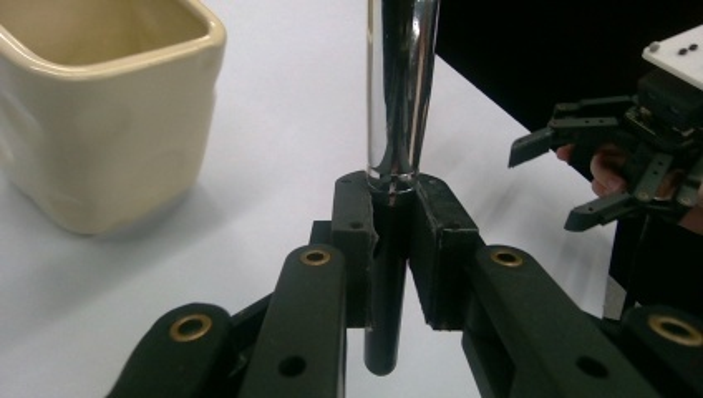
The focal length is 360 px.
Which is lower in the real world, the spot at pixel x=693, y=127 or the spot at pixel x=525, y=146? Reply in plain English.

It's the spot at pixel x=525, y=146.

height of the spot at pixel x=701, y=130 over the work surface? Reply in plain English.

Its height is 0.149 m.

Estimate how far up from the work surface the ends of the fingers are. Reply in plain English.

The drop is 0.120 m.

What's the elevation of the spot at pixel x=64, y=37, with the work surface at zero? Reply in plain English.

It's 0.066 m up.

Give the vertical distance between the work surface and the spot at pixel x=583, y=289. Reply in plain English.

Its height is 0.000 m.

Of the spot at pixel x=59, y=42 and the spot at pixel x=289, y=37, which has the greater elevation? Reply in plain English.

The spot at pixel x=59, y=42 is higher.

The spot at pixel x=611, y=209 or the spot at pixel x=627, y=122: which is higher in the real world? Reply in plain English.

It's the spot at pixel x=627, y=122.

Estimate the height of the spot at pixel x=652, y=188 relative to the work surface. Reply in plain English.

Its height is 0.114 m.

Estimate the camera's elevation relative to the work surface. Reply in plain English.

It's 0.200 m up.

